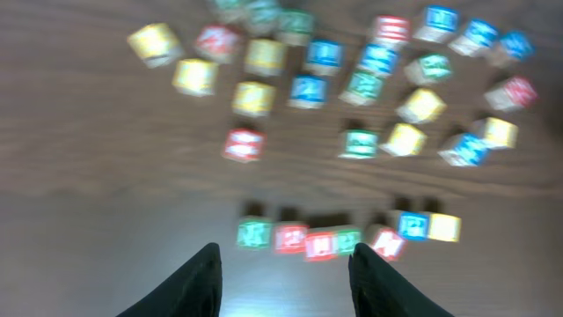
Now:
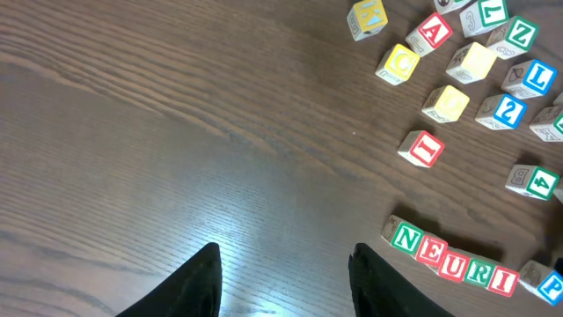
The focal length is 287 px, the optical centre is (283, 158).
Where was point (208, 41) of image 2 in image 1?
[10, 107]
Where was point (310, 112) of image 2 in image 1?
[132, 144]
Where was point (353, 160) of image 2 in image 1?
[188, 176]
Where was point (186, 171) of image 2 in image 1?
[19, 239]
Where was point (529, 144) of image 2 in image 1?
[348, 112]
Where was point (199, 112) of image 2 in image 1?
[18, 176]
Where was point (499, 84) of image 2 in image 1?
[302, 69]
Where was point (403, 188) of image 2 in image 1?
[245, 188]
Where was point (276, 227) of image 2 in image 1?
[131, 265]
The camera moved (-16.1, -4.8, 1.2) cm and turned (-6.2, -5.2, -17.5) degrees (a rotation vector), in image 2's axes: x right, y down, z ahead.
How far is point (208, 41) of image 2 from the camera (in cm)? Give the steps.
Match in image 1: (10, 107)
Lens distortion: small
Without the rotation = (10, 107) rotated by (6.2, 5.2, 17.5) degrees = (77, 6)
Parallax in x = 77 - 208 = -131 px
Pixels from centre = 77 - 283 = -206 px
Depth = (focal length × move right - pixels from centre × move ahead) / parallax = (287 × (-16.1) - (-206) × 1.2) / (-131) = (-4620.7 - (-247.2)) / (-131) = -4373.5 / (-131) = 33.4 cm
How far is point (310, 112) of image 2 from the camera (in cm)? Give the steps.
Match in image 1: (132, 144)
Lens distortion: small
Without the rotation = (132, 144) rotated by (6.2, 5.2, 17.5) degrees = (176, 74)
Parallax in x = 176 - 310 = -134 px
Pixels from centre = 176 - 283 = -107 px
Depth = (focal length × move right - pixels from centre × move ahead) / parallax = (287 × (-16.1) - (-107) × 1.2) / (-134) = (-4620.7 - (-128.4)) / (-134) = -4492.3 / (-134) = 33.5 cm
